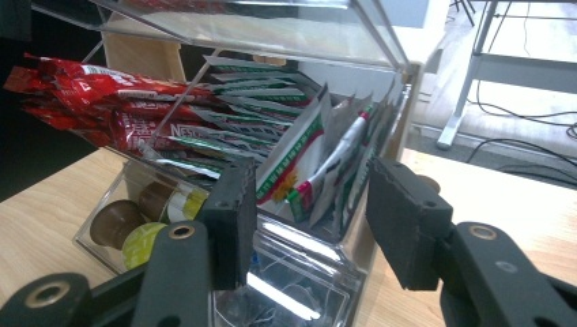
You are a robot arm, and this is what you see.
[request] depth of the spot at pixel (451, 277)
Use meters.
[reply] 0.067 m
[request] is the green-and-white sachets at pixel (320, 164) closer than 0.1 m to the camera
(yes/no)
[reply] no
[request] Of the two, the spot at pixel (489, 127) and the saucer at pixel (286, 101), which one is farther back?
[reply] not in this picture
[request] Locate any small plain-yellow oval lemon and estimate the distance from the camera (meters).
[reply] not in frame
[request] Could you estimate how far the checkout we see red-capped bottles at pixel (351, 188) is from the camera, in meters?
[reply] no checkout we see red-capped bottles in this image
